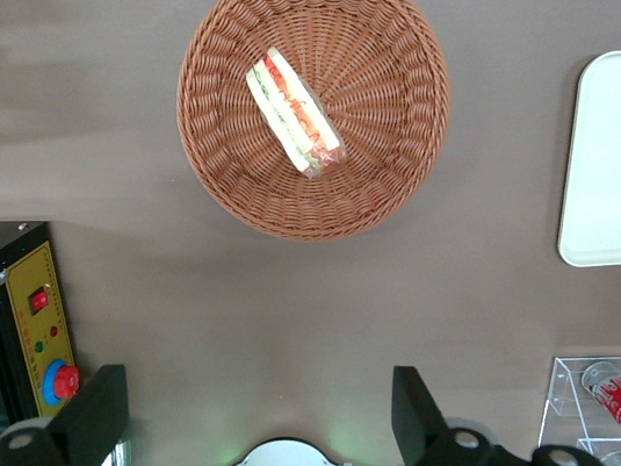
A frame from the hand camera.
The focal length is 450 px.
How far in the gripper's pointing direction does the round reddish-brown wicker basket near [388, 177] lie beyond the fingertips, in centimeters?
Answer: 38.6 cm
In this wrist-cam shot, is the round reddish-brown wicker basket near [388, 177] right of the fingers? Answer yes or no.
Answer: Yes
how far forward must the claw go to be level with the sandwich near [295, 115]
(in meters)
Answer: 0.304 m
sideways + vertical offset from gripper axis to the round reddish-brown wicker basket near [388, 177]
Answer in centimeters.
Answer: 12.3 cm to the right, 5.0 cm up
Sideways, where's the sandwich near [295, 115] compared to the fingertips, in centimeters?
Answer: 1.2 cm to the right
